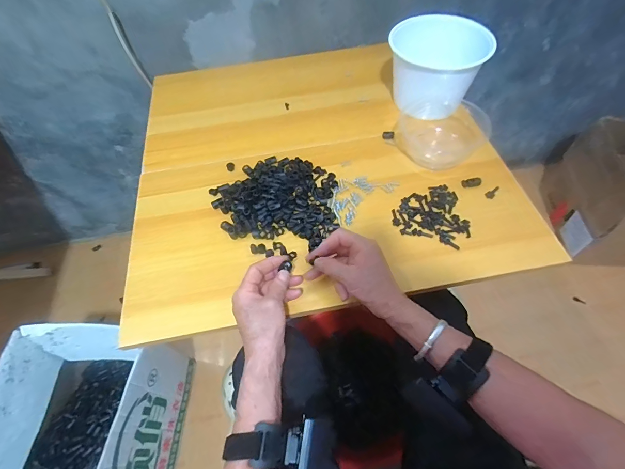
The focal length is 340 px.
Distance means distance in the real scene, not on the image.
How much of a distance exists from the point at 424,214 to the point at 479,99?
669mm

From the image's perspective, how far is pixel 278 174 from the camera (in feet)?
1.797

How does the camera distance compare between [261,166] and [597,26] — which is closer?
[261,166]

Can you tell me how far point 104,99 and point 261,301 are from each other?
70.3cm

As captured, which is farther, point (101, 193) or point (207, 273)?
point (101, 193)

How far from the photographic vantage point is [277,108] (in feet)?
2.170

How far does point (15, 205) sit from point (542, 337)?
4.965 feet

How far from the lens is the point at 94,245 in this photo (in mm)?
1102

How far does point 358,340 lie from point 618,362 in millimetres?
675

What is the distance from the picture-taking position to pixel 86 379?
0.830m

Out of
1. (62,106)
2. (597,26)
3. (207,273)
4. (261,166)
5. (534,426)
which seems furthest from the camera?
(597,26)

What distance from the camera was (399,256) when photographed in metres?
0.465

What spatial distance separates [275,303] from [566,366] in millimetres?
887

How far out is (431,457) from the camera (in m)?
0.424

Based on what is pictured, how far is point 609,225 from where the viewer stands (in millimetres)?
888

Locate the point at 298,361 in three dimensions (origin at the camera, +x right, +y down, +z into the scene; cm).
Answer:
(-1.8, 16.9, 44.6)

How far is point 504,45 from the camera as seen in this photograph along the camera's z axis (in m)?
0.867

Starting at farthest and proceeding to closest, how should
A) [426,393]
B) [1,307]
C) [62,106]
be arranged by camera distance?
1. [1,307]
2. [62,106]
3. [426,393]

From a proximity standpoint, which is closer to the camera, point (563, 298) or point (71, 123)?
point (71, 123)

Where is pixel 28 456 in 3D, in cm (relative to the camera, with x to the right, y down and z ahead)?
(-56.1, 43.9, 66.4)

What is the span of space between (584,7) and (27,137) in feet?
4.568

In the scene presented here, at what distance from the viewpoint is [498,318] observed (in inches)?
35.67

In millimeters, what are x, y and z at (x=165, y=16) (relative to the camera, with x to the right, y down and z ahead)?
(-288, -425, 656)
